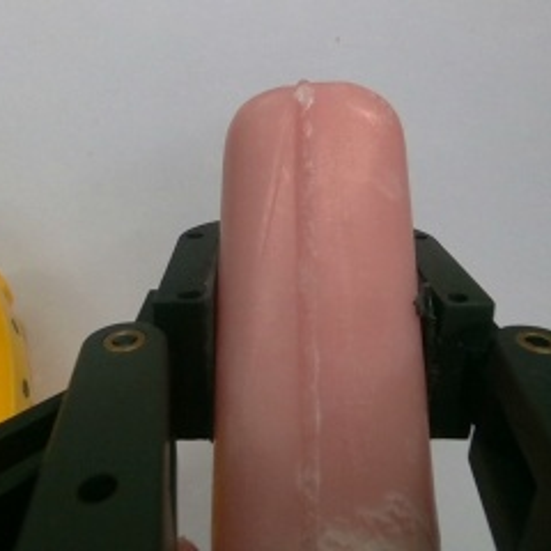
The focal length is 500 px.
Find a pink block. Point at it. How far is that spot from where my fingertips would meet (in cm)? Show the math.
Where the fingertips would meet: pixel (293, 254), depth ≈ 10.8 cm
Pink block: pixel (322, 485), depth ≈ 6.8 cm
Forward = object depth − fingertip depth = 6.8 − 10.8 = -4.0 cm
Right of the fingertips ≈ 0.2 cm
Down from the fingertips ≈ 3.3 cm
Straight-line distance = √(forward² + right² + down²) = √((-4.0)² + 0.2² + 3.3²) = 5.2 cm
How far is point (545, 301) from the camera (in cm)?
24.2
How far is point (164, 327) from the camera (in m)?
0.081
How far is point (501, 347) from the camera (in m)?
0.075
